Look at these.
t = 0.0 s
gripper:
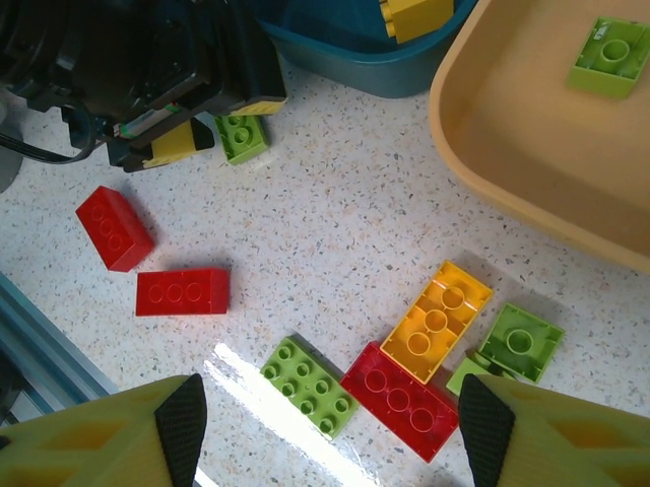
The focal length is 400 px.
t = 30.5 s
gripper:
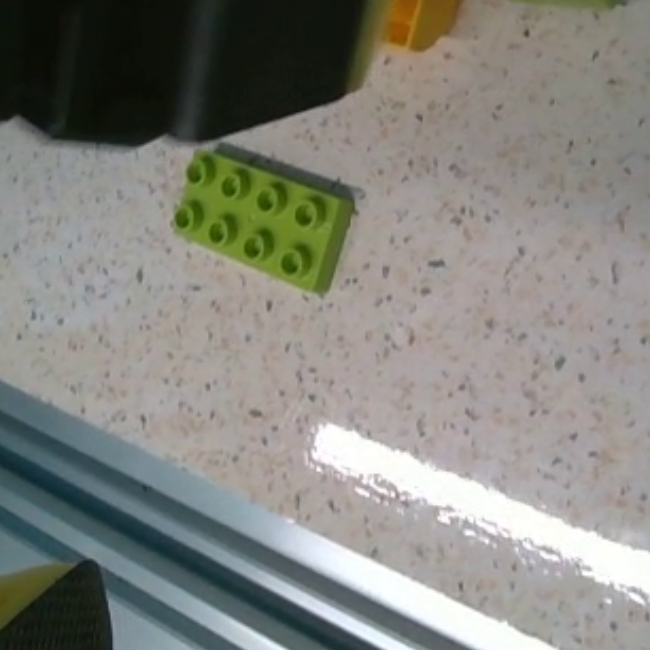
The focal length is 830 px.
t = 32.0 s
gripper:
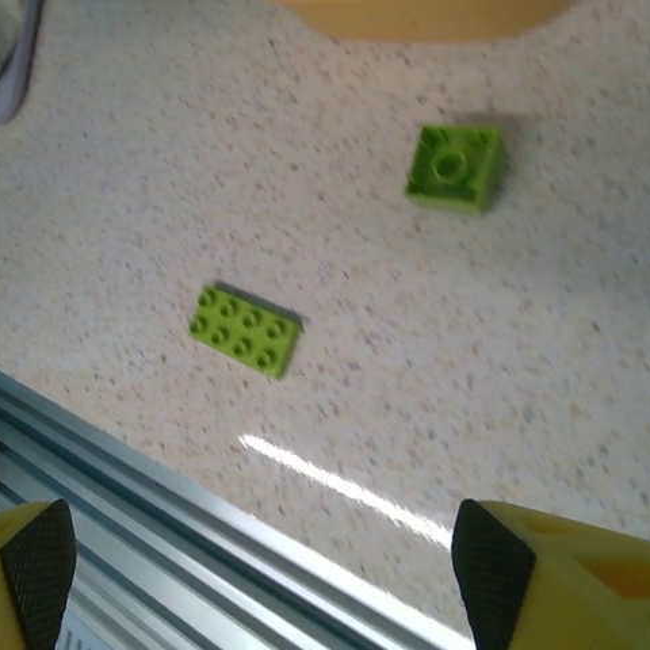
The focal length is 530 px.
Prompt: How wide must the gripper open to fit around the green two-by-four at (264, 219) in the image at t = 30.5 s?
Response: I'd put it at 30 millimeters.

